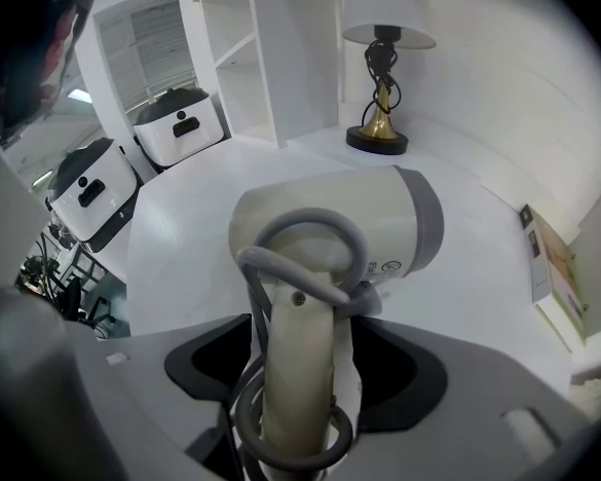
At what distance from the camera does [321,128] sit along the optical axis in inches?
14.60

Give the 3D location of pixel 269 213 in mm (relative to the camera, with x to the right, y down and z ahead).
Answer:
(-15, -13, 74)

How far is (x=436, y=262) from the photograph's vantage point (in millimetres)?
125

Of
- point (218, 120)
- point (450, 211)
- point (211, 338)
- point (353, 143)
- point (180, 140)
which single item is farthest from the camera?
point (218, 120)

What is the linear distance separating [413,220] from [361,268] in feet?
0.132

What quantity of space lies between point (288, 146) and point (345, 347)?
1.282ft

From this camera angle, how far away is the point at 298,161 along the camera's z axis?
280 mm

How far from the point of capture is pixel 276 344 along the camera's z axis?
6.5 centimetres

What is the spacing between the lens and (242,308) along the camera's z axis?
0.125 meters

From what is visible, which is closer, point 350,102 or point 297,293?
point 297,293

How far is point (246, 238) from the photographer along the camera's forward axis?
0.251ft

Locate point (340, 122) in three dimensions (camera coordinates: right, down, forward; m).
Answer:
(0.116, -0.351, 0.391)

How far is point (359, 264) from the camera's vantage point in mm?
72

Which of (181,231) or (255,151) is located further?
(255,151)

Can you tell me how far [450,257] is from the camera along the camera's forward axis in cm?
12.5

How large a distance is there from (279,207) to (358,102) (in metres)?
0.474

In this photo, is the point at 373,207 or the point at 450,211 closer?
the point at 373,207

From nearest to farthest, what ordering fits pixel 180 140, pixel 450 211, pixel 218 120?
pixel 450 211, pixel 180 140, pixel 218 120

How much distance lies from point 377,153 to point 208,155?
0.454 meters

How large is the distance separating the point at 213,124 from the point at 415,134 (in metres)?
1.128

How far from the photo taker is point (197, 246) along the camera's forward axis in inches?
6.93

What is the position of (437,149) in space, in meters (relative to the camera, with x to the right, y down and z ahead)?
(0.304, -0.207, 0.249)

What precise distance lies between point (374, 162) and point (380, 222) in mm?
228
